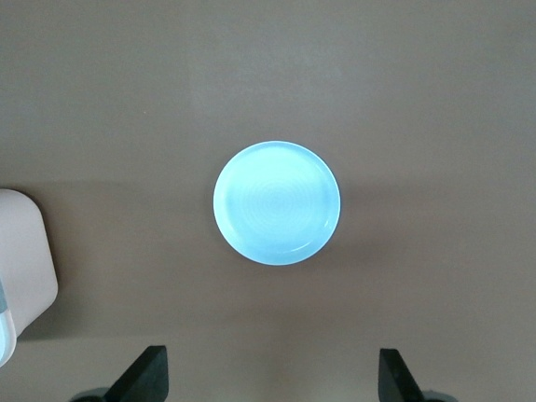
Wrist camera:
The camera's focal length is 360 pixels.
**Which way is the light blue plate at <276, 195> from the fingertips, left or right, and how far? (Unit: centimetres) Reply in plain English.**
The left/right displacement of the light blue plate at <276, 195> relative to the tool tip is 2.1 centimeters left.

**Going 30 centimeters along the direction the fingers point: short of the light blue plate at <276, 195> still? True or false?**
true

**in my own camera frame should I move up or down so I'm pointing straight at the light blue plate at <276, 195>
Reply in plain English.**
As shown by the wrist cam, the gripper reaches the light blue plate at <276, 195> in aim by moving up.

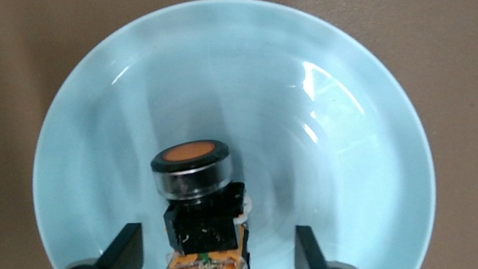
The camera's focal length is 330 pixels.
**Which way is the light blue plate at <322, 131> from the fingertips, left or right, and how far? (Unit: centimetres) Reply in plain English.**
The left/right displacement of the light blue plate at <322, 131> relative to the tool tip is 4.9 centimeters right.

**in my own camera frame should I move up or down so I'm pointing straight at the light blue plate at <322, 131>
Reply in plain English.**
As shown by the wrist cam, the gripper reaches the light blue plate at <322, 131> in aim by moving up.

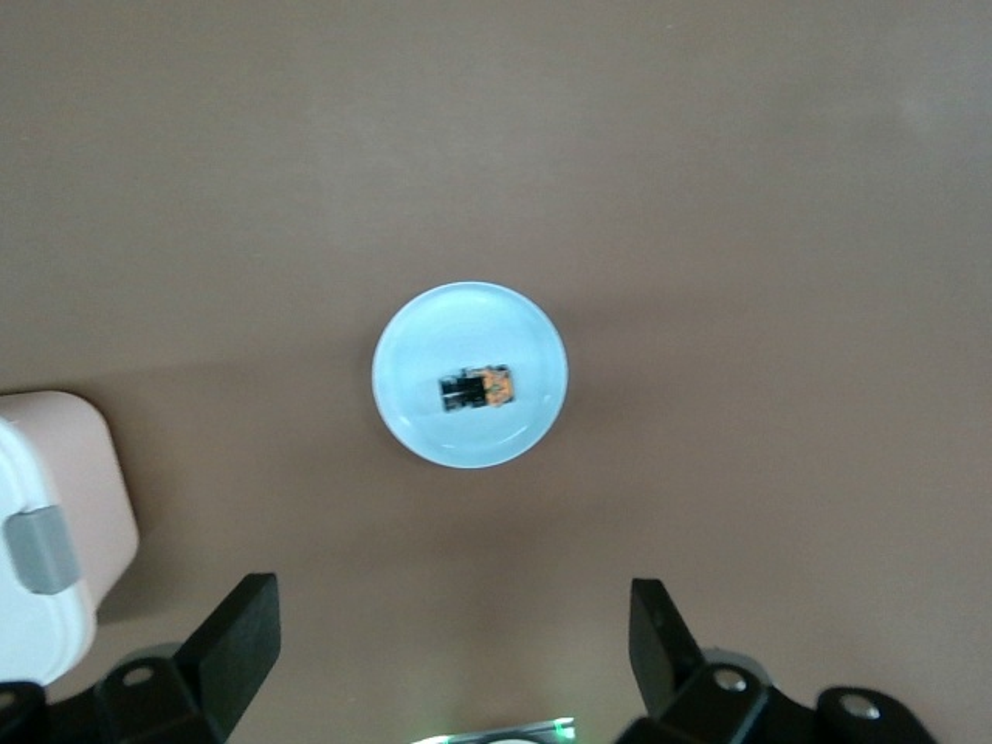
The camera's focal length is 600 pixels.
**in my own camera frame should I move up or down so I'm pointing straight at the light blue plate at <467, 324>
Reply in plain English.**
As shown by the wrist cam, the gripper reaches the light blue plate at <467, 324> in aim by moving up.

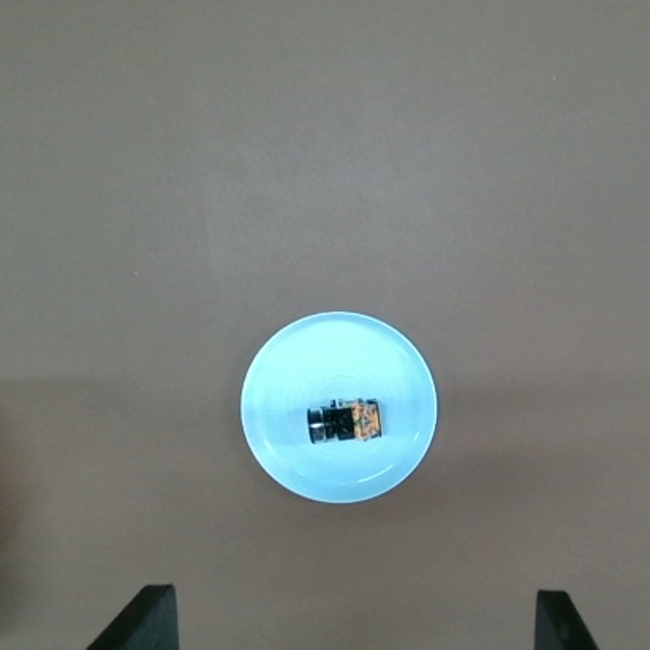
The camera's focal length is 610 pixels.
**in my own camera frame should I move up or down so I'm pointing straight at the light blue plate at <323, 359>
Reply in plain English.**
As shown by the wrist cam, the gripper reaches the light blue plate at <323, 359> in aim by moving up.

